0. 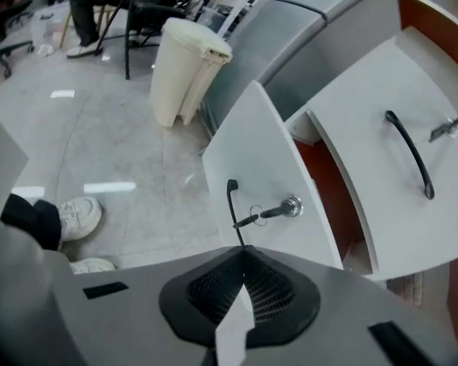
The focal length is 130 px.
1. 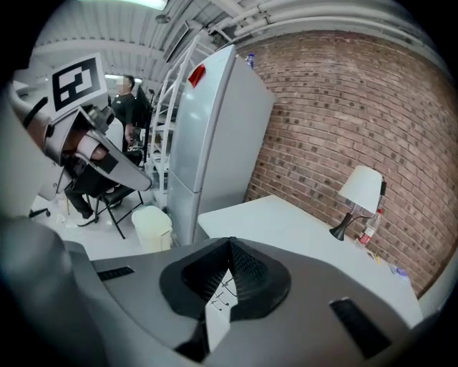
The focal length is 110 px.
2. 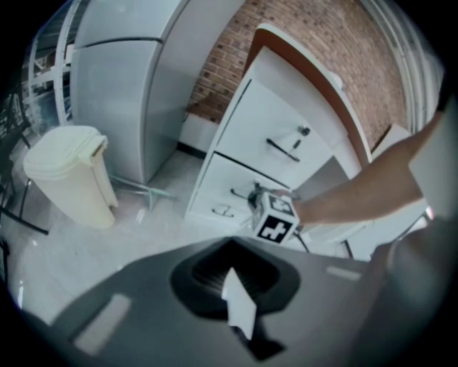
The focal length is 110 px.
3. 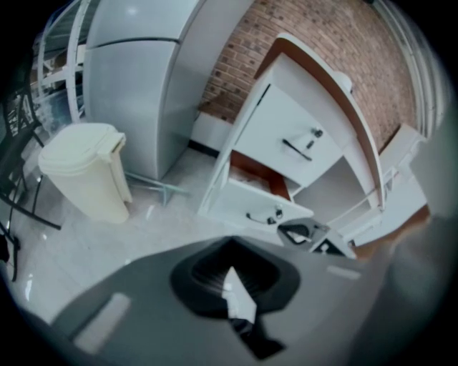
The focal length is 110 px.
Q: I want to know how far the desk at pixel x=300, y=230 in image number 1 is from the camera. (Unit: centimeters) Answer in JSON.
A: {"result_cm": 38.7}
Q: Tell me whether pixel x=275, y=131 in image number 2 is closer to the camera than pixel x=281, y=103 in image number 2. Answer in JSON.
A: {"result": false}
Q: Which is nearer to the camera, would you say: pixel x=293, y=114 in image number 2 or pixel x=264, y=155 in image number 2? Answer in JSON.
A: {"result": "pixel x=293, y=114 in image number 2"}
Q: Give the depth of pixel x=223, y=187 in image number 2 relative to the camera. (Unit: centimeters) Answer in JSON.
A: {"result_cm": 37.8}
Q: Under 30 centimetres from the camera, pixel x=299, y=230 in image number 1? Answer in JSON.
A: {"result": false}
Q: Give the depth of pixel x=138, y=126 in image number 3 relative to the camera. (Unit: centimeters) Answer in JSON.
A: {"result_cm": 31.2}
